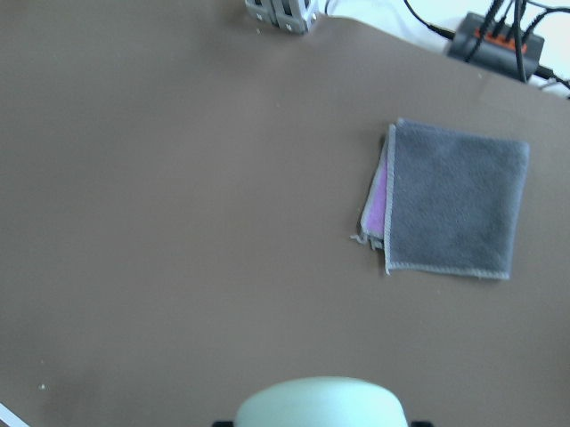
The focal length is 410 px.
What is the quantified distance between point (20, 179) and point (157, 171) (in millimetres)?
165

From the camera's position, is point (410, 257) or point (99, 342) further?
point (99, 342)

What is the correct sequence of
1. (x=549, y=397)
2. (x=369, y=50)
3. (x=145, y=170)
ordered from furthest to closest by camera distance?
1. (x=145, y=170)
2. (x=369, y=50)
3. (x=549, y=397)

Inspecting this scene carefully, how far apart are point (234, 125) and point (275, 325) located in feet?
0.666

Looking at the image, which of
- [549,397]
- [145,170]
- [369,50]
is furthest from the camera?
[145,170]

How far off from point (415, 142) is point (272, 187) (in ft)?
0.460

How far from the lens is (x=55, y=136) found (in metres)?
0.460

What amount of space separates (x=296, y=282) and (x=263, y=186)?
0.100m

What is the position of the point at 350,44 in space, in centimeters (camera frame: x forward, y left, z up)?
(40.9, -6.4, 16.7)

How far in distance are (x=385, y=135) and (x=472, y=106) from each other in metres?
0.083

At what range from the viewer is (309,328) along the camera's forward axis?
384mm

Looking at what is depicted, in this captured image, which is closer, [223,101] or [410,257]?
[410,257]

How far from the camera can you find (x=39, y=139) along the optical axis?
0.463 m

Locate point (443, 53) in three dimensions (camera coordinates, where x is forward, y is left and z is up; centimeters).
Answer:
(48.9, -18.8, 18.9)

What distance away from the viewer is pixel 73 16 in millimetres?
475

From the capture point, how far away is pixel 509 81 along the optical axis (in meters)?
0.379

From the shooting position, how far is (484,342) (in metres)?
0.357

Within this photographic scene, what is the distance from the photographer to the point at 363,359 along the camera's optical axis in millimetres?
372

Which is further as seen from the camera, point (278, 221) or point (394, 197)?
point (278, 221)

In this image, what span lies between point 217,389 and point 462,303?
23.9 cm

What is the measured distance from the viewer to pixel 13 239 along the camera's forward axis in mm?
453

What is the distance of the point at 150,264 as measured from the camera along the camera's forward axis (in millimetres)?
420

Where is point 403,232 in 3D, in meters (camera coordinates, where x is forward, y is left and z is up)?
(0.372, -0.106, -0.018)
